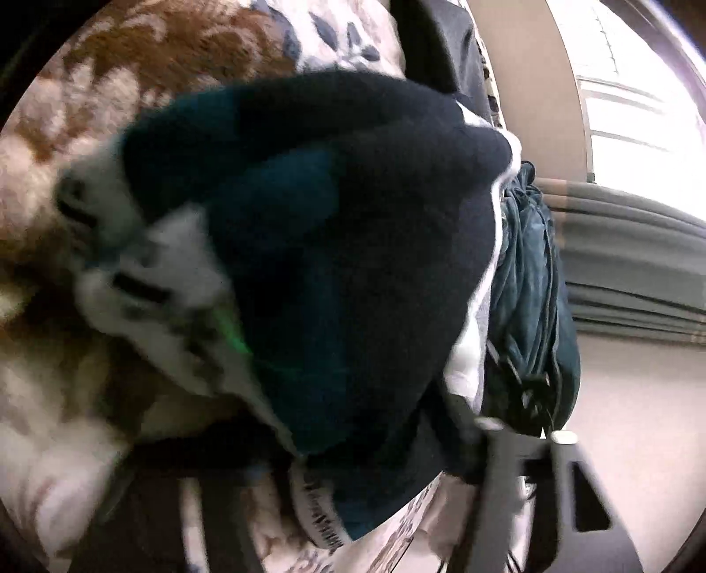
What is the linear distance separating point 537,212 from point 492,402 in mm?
609

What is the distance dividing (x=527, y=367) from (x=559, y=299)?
1.003ft

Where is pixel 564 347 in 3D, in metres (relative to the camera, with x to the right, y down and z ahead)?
(0.483, 0.105, 0.473)

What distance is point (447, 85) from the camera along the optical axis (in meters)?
0.153

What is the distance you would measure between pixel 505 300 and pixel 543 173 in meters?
1.095

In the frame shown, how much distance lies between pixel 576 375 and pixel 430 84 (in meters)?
0.650

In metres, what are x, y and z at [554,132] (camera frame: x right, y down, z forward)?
(0.997, -0.837, 0.854)

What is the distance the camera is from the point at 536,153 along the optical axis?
98.0 centimetres

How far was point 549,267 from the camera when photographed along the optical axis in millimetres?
562

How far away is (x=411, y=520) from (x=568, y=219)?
140.6cm

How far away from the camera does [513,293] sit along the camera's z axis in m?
0.465

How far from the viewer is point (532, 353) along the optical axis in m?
0.441

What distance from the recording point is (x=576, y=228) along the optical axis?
984 mm

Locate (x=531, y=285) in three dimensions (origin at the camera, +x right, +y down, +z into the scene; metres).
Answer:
(0.378, -0.033, 0.486)

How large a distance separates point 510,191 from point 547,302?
35.9 centimetres

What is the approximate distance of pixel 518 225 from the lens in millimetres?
557

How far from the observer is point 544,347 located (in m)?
0.459

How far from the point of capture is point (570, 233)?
1.022 meters
